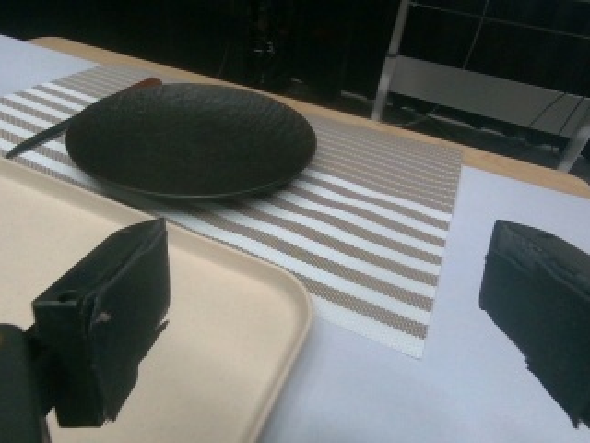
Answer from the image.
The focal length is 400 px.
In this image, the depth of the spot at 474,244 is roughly 30cm.
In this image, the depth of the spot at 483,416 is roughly 20cm.
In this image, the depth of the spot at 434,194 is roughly 35cm.
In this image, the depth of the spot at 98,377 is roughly 7cm.
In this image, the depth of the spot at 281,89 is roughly 212cm.
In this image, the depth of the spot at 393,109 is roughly 211cm.
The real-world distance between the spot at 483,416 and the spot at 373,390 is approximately 5cm.
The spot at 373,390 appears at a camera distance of 20cm.
